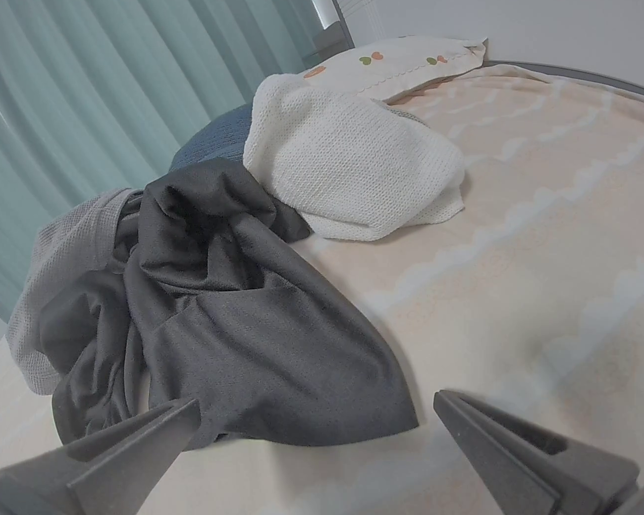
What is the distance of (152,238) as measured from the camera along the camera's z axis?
149mm

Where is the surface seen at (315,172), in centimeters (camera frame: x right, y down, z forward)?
(-0.4, -5.2, 15.4)

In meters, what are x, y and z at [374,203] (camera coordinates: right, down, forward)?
(0.032, -0.033, 0.152)

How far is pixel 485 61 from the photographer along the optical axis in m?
0.383

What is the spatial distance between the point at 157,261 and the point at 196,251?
28 mm

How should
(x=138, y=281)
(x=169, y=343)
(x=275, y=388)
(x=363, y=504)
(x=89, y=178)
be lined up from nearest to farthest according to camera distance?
(x=363, y=504)
(x=275, y=388)
(x=169, y=343)
(x=138, y=281)
(x=89, y=178)

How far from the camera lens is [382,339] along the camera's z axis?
0.106 m

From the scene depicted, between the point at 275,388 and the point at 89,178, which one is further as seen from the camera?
the point at 89,178

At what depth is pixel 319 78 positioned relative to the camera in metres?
0.416

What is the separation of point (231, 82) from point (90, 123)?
76.8 cm

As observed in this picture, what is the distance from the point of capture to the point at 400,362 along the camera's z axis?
107mm

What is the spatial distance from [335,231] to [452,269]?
81 millimetres

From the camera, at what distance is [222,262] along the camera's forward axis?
159 millimetres

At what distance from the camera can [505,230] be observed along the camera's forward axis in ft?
0.444

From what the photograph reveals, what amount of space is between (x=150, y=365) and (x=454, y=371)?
0.168 metres

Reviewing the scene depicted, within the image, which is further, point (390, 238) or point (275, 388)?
point (390, 238)

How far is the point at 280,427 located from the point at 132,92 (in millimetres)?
1527

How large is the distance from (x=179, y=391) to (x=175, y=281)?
7.1 cm

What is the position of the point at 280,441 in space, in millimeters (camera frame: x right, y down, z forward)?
(-17, 79, 94)

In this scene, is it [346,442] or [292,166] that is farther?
[292,166]

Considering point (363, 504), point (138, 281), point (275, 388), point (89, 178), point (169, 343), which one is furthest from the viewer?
point (89, 178)

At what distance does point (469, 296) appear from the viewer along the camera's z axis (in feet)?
0.380

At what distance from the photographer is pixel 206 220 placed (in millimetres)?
161
